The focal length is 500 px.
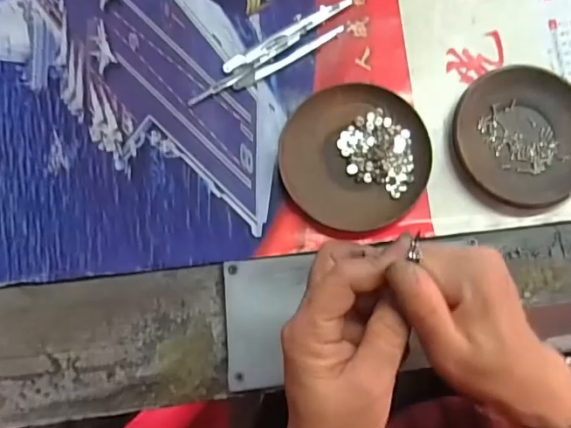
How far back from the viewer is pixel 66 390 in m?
0.38

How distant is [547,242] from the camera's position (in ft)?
1.25

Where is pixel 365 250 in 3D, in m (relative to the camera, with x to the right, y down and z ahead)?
(0.045, 0.020, 0.275)

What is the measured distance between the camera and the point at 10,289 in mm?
389

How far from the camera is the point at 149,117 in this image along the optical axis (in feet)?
1.34

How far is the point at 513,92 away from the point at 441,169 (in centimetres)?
8.9

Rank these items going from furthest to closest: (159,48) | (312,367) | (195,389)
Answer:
(159,48)
(195,389)
(312,367)

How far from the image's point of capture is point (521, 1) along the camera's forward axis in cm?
41.2

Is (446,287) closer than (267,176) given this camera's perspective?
Yes

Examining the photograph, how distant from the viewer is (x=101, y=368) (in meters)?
0.38

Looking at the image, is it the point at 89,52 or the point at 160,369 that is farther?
the point at 89,52

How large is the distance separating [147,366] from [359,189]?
20.8 centimetres

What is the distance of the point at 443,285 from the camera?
24.7 cm

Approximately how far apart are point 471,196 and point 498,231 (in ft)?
0.12

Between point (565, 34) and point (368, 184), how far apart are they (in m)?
0.22

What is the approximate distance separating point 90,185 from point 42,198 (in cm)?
3.7

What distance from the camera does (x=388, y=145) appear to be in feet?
1.27

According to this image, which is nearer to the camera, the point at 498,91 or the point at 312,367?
the point at 312,367

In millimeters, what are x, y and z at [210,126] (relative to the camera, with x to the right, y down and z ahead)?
(-58, -70, 406)

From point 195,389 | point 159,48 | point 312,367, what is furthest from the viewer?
point 159,48

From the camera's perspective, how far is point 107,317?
38.9 cm

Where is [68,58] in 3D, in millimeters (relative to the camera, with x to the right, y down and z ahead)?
(-173, -126, 420)

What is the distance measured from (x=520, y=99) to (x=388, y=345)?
26.1 cm
